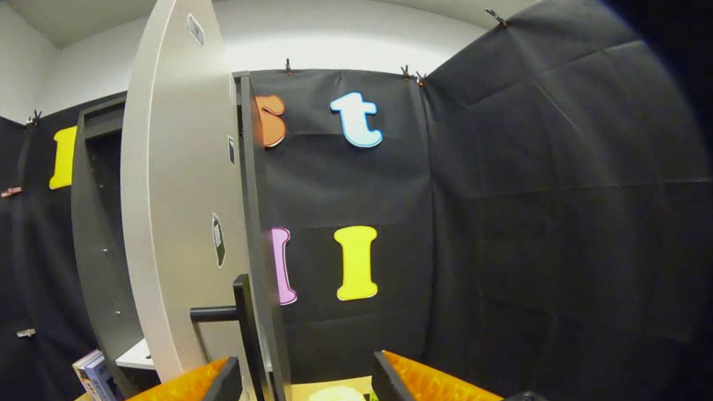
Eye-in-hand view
Checking the open cabinet at pixel (99,243) against the surface at (333,67), the farther from the camera turns out to be the surface at (333,67).
The distance from the camera to the surface at (420,283) is 105.2 cm.
From the viewpoint of this photo, the surface at (123,293) is 45.1 cm away.
When the surface at (355,338) and the surface at (301,37) are compared by camera distance, the farther is the surface at (301,37).
Looking through the camera, the surface at (452,327) is about 93.4 cm away.
A straight line from the surface at (123,293) to the open cabinet at pixel (99,243) would be 15.0 cm long.
